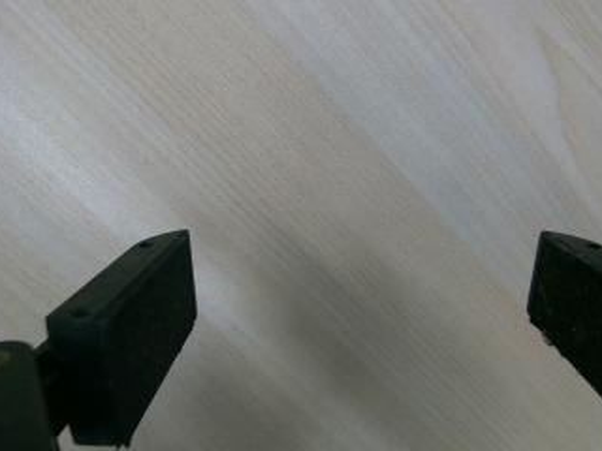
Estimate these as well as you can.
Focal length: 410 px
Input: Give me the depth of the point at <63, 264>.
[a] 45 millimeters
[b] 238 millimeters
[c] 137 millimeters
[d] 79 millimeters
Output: [c]
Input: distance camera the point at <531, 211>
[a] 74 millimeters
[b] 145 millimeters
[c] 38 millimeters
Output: [b]
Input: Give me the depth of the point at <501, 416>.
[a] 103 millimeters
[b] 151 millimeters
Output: [b]
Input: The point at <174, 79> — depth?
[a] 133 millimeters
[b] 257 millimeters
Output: [a]
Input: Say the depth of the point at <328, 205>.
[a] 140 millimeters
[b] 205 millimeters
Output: [a]
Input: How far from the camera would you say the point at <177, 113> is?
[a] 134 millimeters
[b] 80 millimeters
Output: [a]
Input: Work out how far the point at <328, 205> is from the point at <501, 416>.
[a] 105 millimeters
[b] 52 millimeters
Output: [a]
